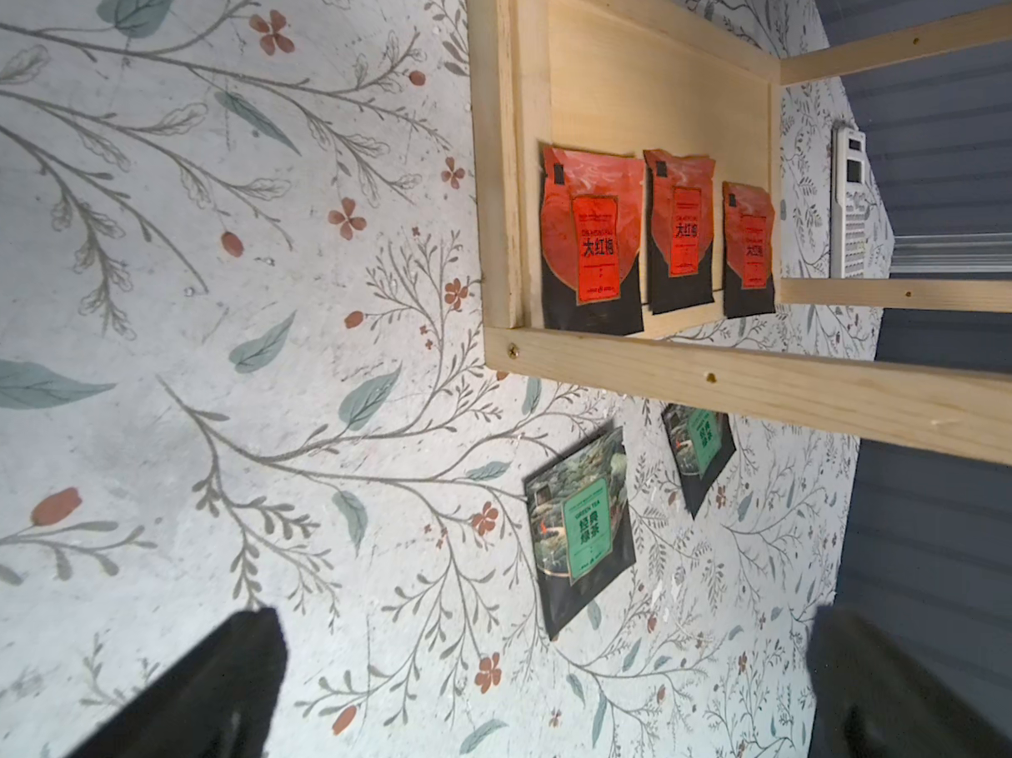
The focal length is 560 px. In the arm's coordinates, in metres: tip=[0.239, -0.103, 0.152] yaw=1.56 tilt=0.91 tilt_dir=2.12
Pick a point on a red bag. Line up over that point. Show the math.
Red bag: at (681, 176)
Spot straight below the gripper: (236, 469)
Offset right in the image ~ 0.236 m
Offset up in the image ~ 0.120 m
Image right, in the arm's axes = (cos(yaw), sin(yaw)) = (cos(1.56), sin(1.56)) = (0.011, 1.000)
Image up, in the arm's axes = (-sin(yaw), cos(yaw)) = (-1.000, 0.011)
Move = offset right * image right + offset up * image up = 0.236 * (0.011, 1.000) + 0.120 * (-1.000, 0.011) = (-0.117, 0.237) m
Goal = tip + move = (0.239, -0.103) + (-0.117, 0.237) = (0.122, 0.134) m
Length of the move = sqrt((-0.117)**2 + 0.237**2) = 0.264 m
Lined up to begin with (within 0.02 m)? 0.264 >= 0.02, so no
